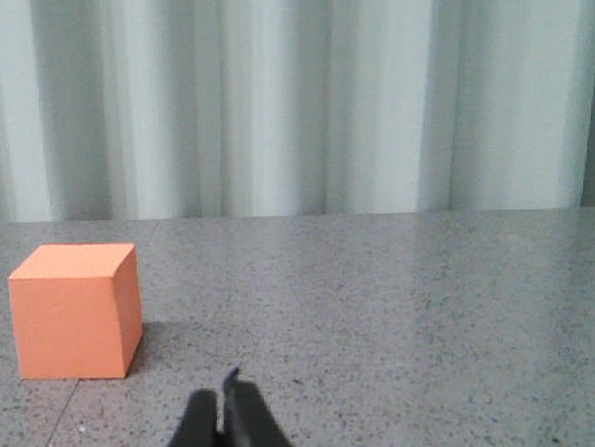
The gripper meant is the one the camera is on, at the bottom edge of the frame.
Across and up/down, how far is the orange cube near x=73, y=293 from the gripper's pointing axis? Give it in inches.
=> 3.2 in left, then 3.0 in down
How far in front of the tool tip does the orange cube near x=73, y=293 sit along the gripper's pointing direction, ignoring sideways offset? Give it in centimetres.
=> 23.3 cm
